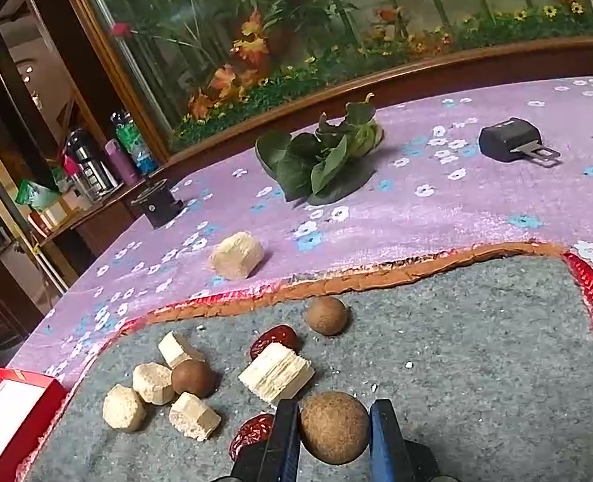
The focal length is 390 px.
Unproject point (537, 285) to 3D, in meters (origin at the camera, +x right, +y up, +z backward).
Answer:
(0.121, -0.018, -0.170)

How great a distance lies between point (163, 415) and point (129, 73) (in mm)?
1626

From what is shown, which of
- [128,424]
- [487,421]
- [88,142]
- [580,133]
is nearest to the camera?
[487,421]

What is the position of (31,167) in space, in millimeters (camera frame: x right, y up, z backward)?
(-1592, 519, -1940)

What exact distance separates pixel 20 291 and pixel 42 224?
2091mm

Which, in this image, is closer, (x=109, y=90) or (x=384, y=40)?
(x=384, y=40)

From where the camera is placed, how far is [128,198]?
159.6cm

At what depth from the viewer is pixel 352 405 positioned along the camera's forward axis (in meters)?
0.11

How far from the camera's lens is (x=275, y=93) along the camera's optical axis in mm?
1391

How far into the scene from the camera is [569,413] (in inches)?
4.44

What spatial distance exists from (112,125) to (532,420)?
6.140 ft

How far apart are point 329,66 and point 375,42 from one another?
0.19m

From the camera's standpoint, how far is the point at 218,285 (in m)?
0.34

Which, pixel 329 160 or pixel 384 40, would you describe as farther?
pixel 384 40

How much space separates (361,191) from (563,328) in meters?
0.26

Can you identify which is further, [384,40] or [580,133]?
[384,40]

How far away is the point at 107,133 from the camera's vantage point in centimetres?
159.9

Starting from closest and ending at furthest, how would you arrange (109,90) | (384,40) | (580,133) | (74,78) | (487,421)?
(487,421)
(580,133)
(384,40)
(74,78)
(109,90)

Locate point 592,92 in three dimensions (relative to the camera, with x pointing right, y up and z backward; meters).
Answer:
(0.376, 0.220, -0.379)

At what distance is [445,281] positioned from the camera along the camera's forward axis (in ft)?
0.67

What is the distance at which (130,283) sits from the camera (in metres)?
0.47

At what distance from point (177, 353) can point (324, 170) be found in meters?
0.24

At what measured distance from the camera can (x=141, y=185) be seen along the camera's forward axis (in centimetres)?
158.6
